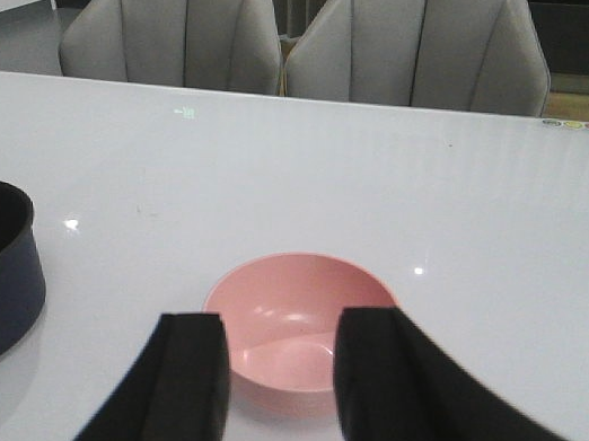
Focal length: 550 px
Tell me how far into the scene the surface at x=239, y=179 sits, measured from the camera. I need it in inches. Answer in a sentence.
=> The distance between the lens and the surface at x=239, y=179 is 25.8 in.
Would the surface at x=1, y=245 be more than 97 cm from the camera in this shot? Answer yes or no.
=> No
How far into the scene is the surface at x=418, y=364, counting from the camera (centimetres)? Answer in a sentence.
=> Relative to the camera, the surface at x=418, y=364 sits at a depth of 9.5 cm.
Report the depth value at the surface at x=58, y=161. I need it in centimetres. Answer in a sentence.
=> The z-distance from the camera to the surface at x=58, y=161 is 69.0 cm.
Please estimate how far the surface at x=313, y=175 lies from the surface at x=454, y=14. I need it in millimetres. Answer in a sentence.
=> The Euclidean distance from the surface at x=313, y=175 to the surface at x=454, y=14 measures 591 mm.
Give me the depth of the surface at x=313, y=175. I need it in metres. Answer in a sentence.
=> The distance between the lens and the surface at x=313, y=175 is 0.670 m.
